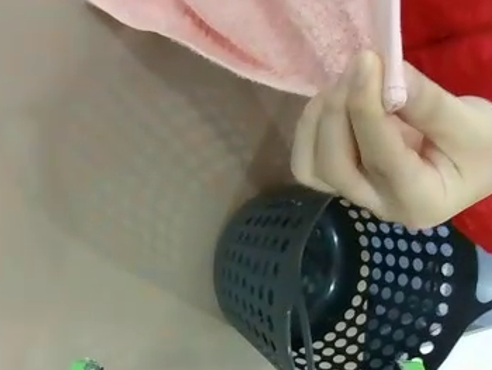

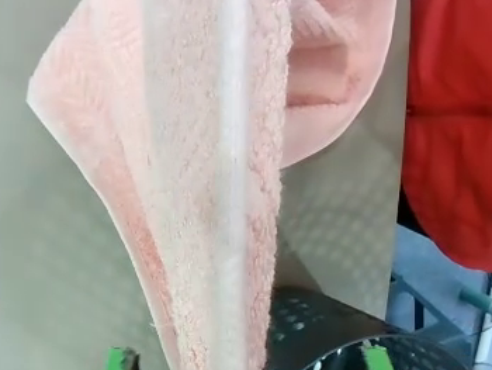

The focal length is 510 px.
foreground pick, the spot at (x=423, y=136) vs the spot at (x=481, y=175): spot at (x=481, y=175)
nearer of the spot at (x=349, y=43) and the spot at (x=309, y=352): spot at (x=309, y=352)
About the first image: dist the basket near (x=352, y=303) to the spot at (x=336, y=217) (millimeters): 114
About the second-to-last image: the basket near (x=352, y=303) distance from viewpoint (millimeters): 640
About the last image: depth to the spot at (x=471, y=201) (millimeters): 504
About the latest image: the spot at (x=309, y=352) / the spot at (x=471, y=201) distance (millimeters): 262
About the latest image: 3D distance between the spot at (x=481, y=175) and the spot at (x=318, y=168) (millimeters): 173
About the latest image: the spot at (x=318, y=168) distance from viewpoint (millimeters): 543
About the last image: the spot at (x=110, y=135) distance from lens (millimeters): 396
